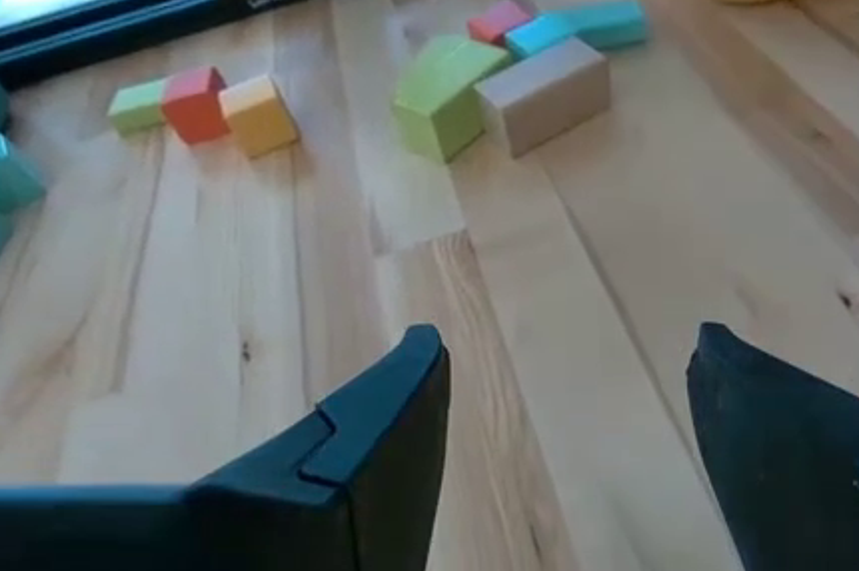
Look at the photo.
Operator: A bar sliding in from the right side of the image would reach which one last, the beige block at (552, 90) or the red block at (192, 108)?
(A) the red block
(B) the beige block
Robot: A
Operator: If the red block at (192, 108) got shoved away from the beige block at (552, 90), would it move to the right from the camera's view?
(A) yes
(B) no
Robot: B
